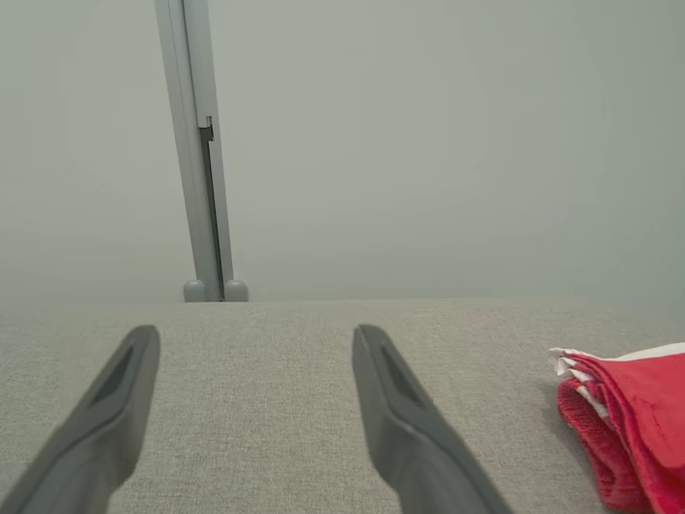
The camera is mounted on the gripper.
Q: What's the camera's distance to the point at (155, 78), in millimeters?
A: Looks like 663 mm.
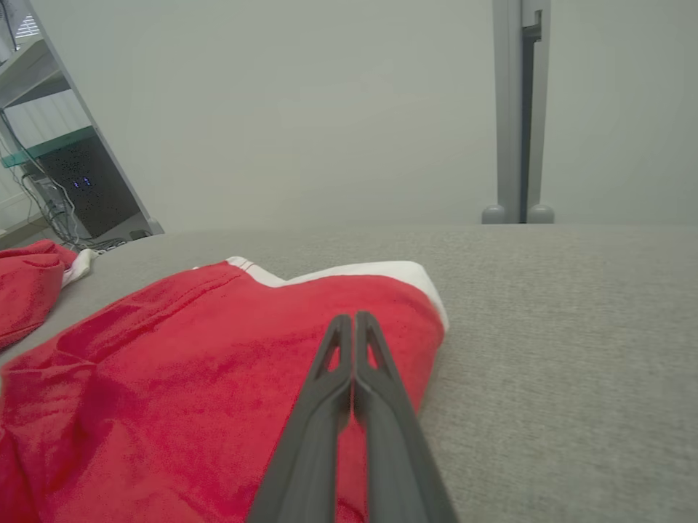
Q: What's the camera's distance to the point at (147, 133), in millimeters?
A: Looks like 906 mm.
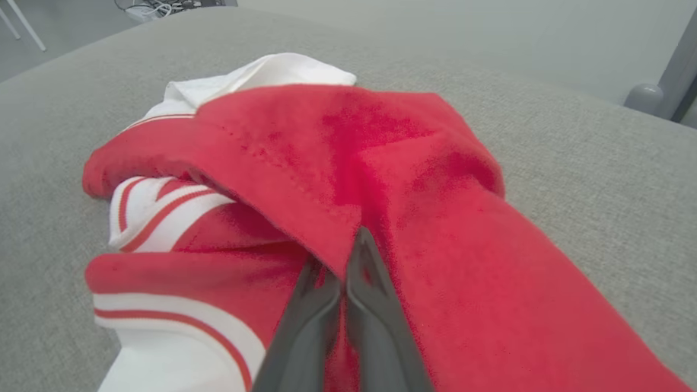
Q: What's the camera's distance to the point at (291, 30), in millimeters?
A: Looks like 397 mm.
